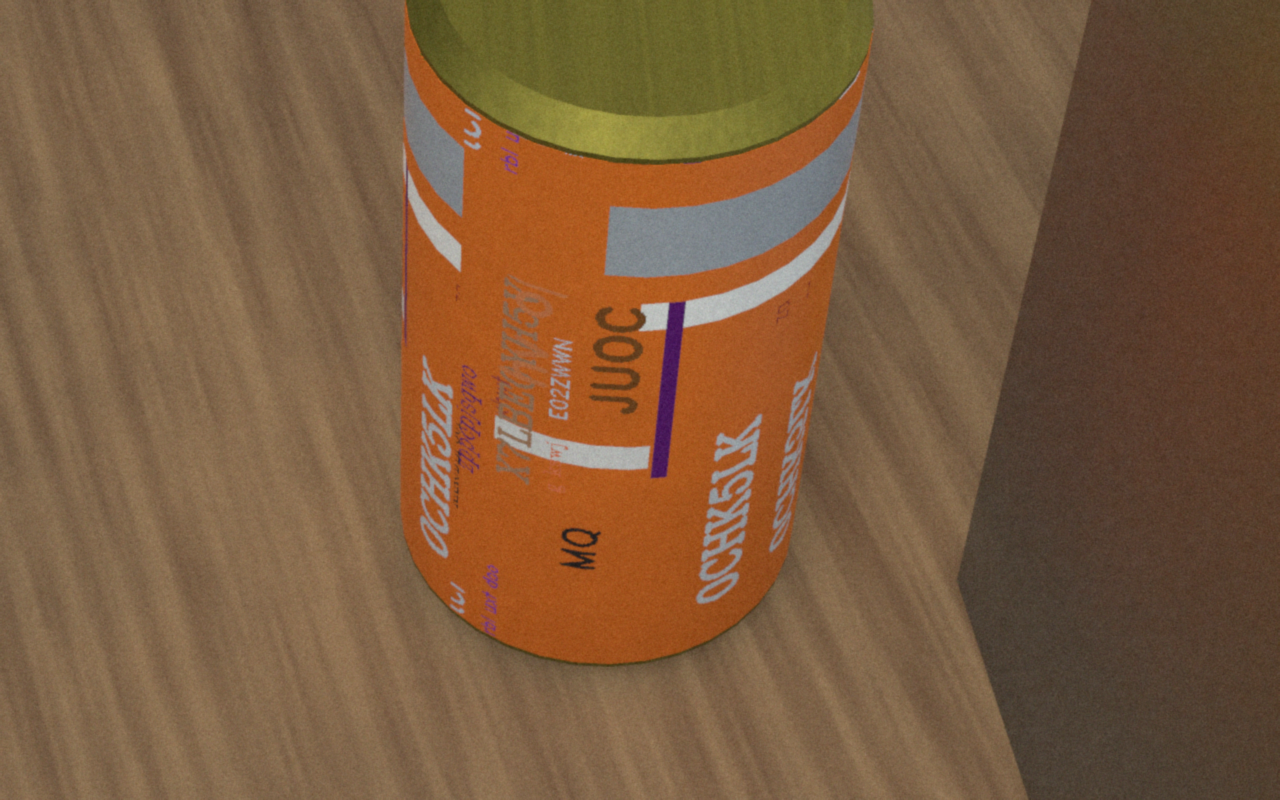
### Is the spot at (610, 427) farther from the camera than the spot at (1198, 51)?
yep

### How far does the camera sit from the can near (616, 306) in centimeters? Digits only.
42.7

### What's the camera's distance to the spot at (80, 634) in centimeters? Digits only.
49.3

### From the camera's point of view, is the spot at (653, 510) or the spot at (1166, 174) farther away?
spot at (653, 510)

